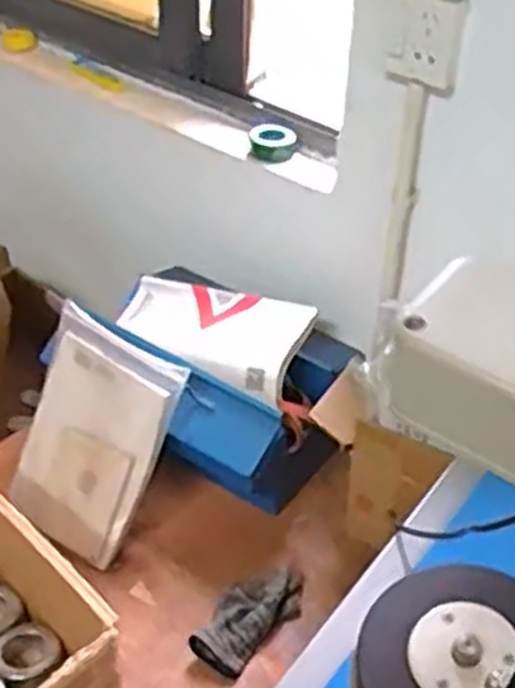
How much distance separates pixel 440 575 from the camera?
54.6 cm

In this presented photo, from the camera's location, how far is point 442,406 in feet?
0.76

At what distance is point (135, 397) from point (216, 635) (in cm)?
30.1

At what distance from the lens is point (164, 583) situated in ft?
3.64

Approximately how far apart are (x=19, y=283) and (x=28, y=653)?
76.0 centimetres

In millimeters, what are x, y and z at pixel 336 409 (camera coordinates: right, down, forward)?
(99, 82, 1071)

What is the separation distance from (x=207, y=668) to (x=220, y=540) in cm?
18.2

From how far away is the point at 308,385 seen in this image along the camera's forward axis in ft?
3.68

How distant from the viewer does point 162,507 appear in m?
1.13

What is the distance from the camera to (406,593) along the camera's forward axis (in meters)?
0.54

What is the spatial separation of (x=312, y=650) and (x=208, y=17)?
92.5 centimetres

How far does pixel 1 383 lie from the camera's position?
1.43 meters

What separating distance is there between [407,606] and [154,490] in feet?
2.08

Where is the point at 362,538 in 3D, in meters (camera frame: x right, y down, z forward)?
(0.134, 0.249, 1.086)

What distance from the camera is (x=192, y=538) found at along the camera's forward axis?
113.4 cm

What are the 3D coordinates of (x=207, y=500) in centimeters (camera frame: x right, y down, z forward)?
(-6.3, 20.5, 113.5)

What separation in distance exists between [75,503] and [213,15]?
0.71 metres

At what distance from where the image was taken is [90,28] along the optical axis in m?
1.72
